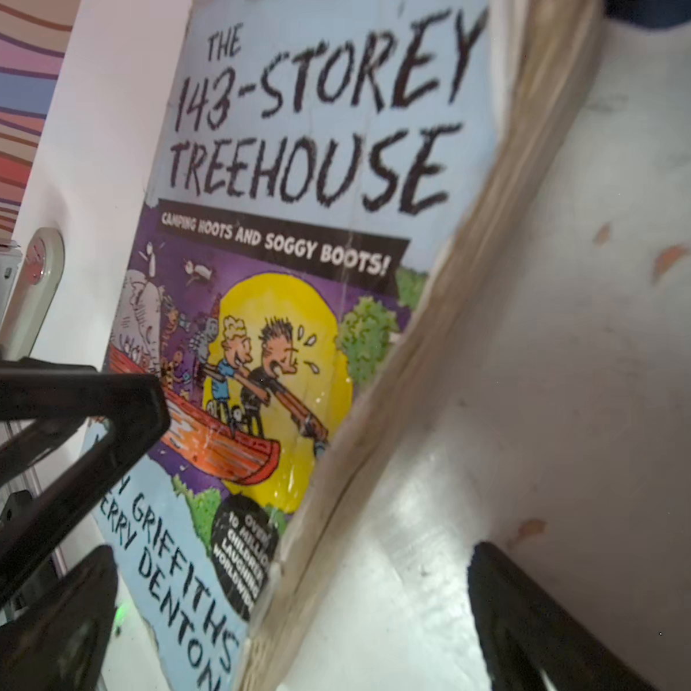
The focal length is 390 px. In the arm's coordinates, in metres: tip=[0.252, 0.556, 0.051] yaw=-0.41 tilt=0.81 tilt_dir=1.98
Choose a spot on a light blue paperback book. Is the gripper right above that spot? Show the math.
Light blue paperback book: pixel (288, 228)
Going straight down, the gripper lands at: (290, 564)
Offset right in the picture: about -0.002 m
Offset up in the picture: about 0.080 m
Picture right, in the arm's axes = (cos(yaw), sin(yaw)) = (cos(-0.41), sin(-0.41)) = (0.917, -0.399)
Picture up, in the arm's axes = (-sin(yaw), cos(yaw)) = (0.399, 0.917)
Move = offset right * picture right + offset up * picture up = -0.002 * (0.917, -0.399) + 0.080 * (0.399, 0.917) = (0.030, 0.074) m
New position = tip + move = (0.252, 0.556) + (0.030, 0.074) = (0.282, 0.630) m
Length of the move = sqrt(0.030^2 + 0.074^2) = 0.080 m
Lined up (within 0.02 m)? 0.080 >= 0.02, so no
